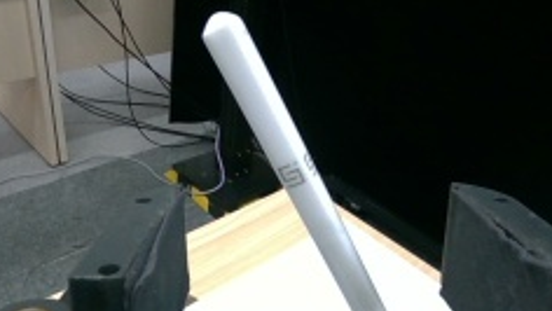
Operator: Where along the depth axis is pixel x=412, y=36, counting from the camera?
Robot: 1203 millimetres
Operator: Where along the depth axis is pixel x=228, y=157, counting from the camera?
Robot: 1712 millimetres
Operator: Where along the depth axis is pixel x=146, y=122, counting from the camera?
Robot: 2065 millimetres
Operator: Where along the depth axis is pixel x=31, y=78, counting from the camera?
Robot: 1609 millimetres
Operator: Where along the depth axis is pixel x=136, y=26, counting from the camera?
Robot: 1698 millimetres
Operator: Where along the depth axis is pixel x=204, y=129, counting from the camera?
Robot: 2084 millimetres
